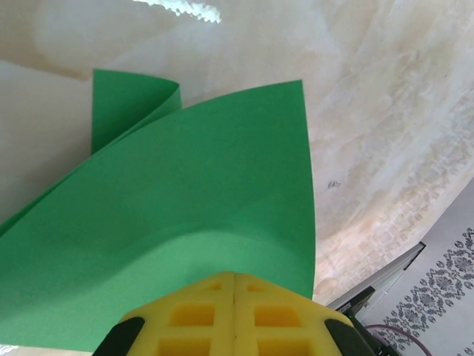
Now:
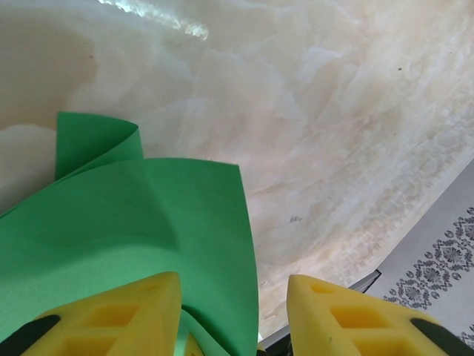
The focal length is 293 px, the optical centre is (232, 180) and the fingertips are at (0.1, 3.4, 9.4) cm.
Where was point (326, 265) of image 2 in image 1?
[364, 239]
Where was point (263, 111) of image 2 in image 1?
[291, 42]
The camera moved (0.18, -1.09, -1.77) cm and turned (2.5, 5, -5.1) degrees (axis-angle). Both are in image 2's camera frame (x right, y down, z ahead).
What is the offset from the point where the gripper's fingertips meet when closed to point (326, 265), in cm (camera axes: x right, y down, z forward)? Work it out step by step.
In image 1: (364, 239)
Lens distortion: small
Without the rotation = (364, 239) rotated by (-2.5, -5, 5.1) degrees = (329, 260)
Parallax in y = 260 − 265 = -5 px, too small to triangulate
Depth by eye ≈ 31.3 cm
Right of the camera = (x − centre x) × depth / focal length = (326 − 232) × 31.3 / 293 = 10.0 cm
Down from the camera = (y − centre y) × depth / focal length = (265 − 180) × 31.3 / 293 = 9.1 cm
Offset = (right, down, depth) − fingertips = (10.0, 9.1, 31.3) − (0.1, 3.4, 9.4) = (9.9, 5.7, 21.9) cm
Between the fingers? no
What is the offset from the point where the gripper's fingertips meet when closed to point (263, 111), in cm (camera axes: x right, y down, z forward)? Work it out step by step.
In image 1: (291, 42)
Lens distortion: small
Without the rotation = (291, 42) rotated by (-2.5, -5, 5.1) degrees = (275, 64)
Parallax in y = 64 − 111 = -47 px
Pixels from centre = 64 − 180 = -116 px
Depth = (focal length × move down − pixels from centre × move ahead) / parallax = (293 × (-1.09) − (-116) × (-1.77)) / (-47) = (-319.37 − 205.32) / (-47) = -524.69 / (-47) = 11.2 cm
Right of the camera = (x − centre x) × depth / focal length = (263 − 232) × 11.2 / 293 = 1.2 cm
Down from the camera = (y − centre y) × depth / focal length = (111 − 180) × 11.2 / 293 = -2.6 cm
Offset = (right, down, depth) − fingertips = (1.2, -2.6, 11.2) − (0.1, 3.4, 9.4) = (1.1, -6.0, 1.8) cm
Between the fingers? no
